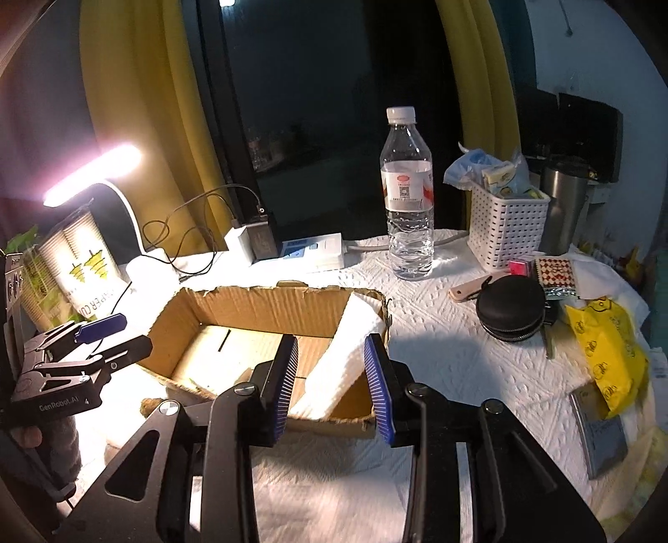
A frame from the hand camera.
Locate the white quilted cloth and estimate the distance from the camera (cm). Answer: x=342, y=364, 19.8 cm
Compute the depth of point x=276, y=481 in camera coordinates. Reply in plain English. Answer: 16.2 cm or so.
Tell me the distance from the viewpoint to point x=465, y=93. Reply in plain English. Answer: Around 57.7 cm.
